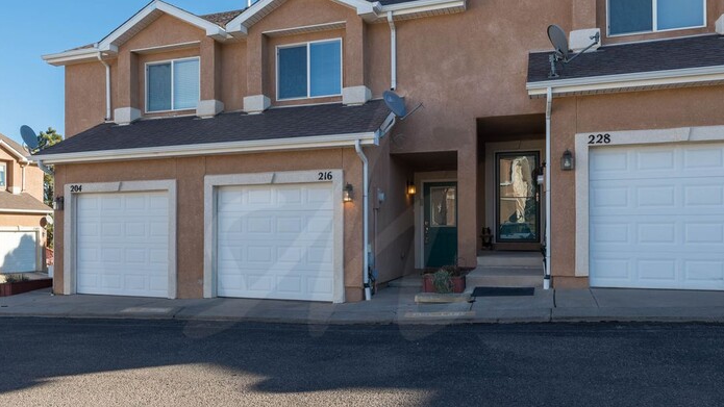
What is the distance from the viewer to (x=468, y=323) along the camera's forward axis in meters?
9.66

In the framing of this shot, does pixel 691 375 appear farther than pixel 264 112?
No

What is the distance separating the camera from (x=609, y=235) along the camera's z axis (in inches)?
456

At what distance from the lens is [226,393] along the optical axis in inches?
242

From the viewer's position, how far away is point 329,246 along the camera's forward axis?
12849 mm

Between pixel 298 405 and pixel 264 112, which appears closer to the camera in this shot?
pixel 298 405

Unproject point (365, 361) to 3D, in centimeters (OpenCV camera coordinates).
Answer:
(2, 183, 733)

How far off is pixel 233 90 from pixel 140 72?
2763 millimetres

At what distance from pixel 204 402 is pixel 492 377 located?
9.27ft

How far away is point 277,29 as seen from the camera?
1513cm

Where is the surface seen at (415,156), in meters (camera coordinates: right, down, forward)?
(1.20, -1.07, 14.94)

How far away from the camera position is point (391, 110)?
1382 cm

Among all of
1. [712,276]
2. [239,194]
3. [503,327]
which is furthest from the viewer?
[239,194]

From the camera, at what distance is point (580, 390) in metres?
5.87

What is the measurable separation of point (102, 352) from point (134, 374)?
156cm

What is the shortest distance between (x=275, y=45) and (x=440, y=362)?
415 inches

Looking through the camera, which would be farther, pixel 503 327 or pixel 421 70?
pixel 421 70

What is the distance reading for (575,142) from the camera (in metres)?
11.8

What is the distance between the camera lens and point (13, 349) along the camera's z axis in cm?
863

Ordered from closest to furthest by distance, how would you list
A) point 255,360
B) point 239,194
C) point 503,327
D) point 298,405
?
point 298,405
point 255,360
point 503,327
point 239,194

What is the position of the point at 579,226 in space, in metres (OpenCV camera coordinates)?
(3.85, 0.42, 11.59)

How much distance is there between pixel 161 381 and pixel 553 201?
7837 millimetres

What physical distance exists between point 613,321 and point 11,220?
29.2 metres
